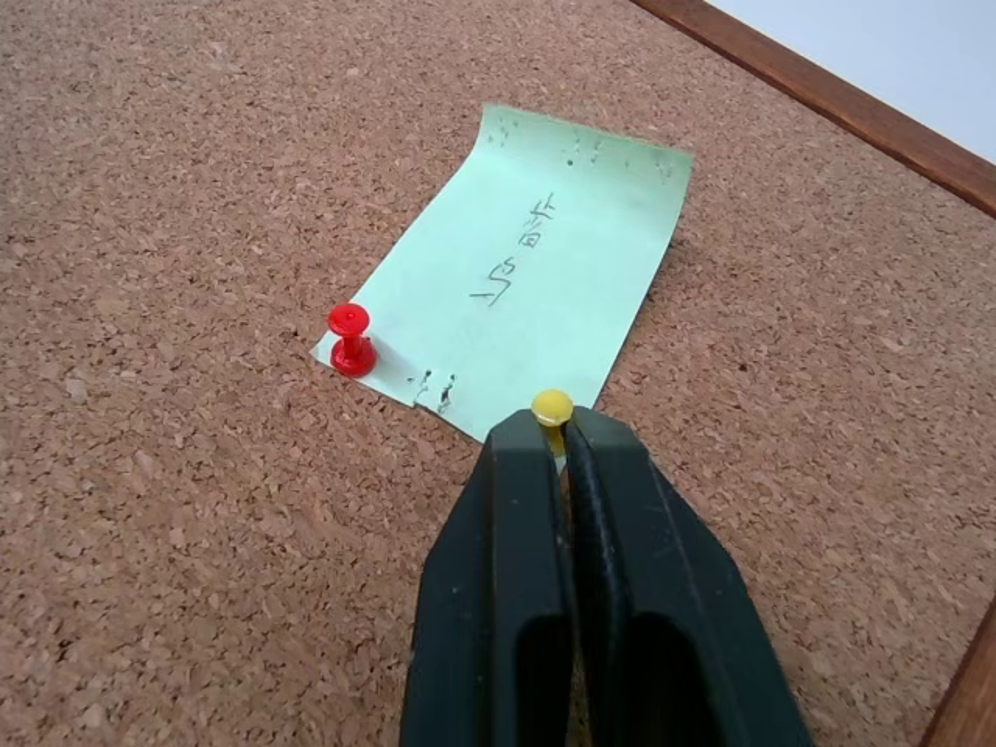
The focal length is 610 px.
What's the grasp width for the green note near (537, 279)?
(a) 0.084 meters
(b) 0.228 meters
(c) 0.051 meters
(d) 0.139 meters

c

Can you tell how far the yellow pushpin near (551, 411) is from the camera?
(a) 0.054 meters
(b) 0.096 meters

b

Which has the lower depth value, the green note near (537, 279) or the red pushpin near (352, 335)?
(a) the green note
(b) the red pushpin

b

